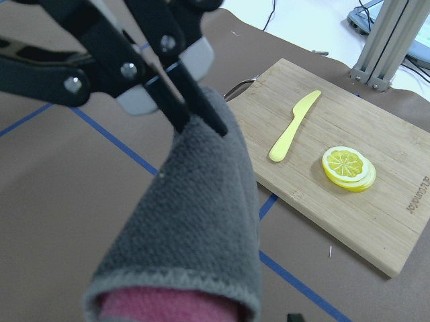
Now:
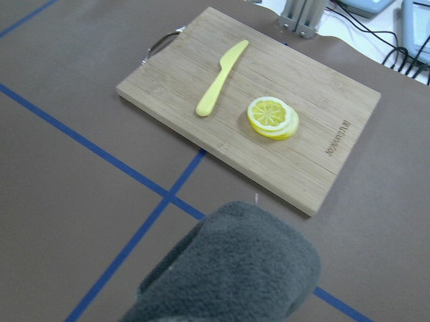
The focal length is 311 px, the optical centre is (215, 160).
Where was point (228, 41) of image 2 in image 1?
[301, 91]
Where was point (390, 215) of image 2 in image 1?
out of view
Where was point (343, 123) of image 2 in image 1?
[424, 180]
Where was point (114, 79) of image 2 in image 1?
hidden
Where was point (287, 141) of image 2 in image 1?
[363, 194]
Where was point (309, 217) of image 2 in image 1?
[389, 278]
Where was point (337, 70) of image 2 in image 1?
[414, 124]
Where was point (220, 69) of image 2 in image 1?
[293, 117]
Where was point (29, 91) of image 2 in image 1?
[115, 127]
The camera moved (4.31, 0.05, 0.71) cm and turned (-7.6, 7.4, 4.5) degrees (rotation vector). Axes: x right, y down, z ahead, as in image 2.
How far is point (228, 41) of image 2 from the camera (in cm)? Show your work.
In image 1: (301, 91)
Lens distortion: small
Without the rotation = (301, 91) rotated by (7.6, -7.4, -4.5) degrees = (254, 43)
Shift in x = 254 - 228 = 26 px
Pixels from centre = 254 - 215 = 39 px
Depth = (focal length * move right - pixels from centre * move ahead) / shift = (311 * 4.31 - 39 * 0.71) / 26 = (1340.41 - 27.69) / 26 = 1312.72 / 26 = 50.5 cm
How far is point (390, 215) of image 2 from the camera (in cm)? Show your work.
In image 1: out of view, so can't triangulate
Depth ≈ 40.1 cm
